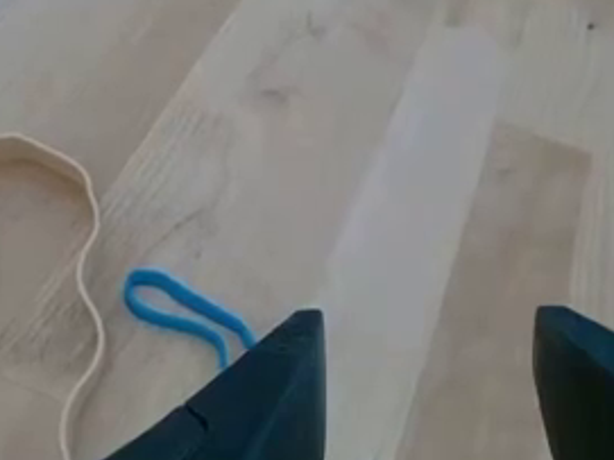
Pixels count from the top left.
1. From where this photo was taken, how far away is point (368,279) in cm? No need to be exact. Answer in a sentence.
In camera coordinates, point (368,279) has a depth of 29 cm.
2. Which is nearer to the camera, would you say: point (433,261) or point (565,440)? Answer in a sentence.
Of point (433,261) and point (565,440), the one in front from the camera's view is point (565,440).
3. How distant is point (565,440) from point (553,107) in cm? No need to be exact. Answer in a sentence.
As the crow flies, point (553,107) to point (565,440) is 29 cm.
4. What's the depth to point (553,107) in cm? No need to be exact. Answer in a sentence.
Point (553,107) appears at a camera distance of 35 cm.
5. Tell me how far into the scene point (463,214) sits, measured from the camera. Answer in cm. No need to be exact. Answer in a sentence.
In this image, the depth of point (463,214) is roughly 31 cm.
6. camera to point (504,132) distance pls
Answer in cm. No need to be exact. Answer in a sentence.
Point (504,132) appears at a camera distance of 34 cm.
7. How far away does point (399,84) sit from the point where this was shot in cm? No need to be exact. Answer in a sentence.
From where the picture was taken, point (399,84) is about 35 cm away.
